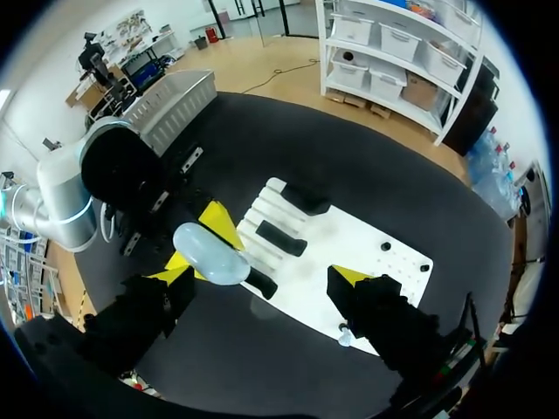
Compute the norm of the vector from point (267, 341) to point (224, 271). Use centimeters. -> Close to 17.6 centimeters.
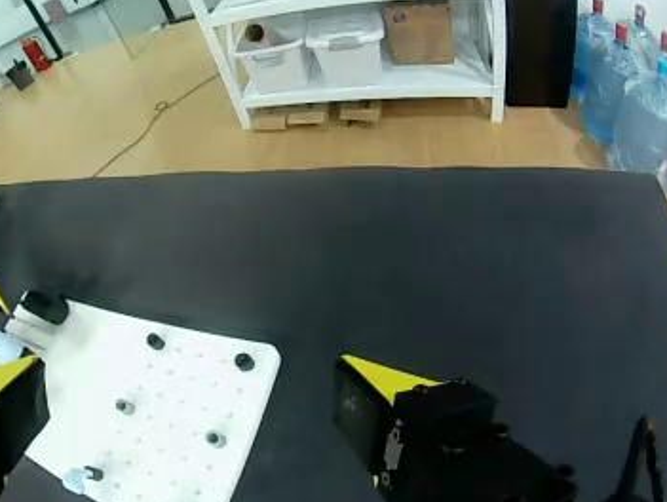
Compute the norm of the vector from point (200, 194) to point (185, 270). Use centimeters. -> Close to 10.0 centimeters.
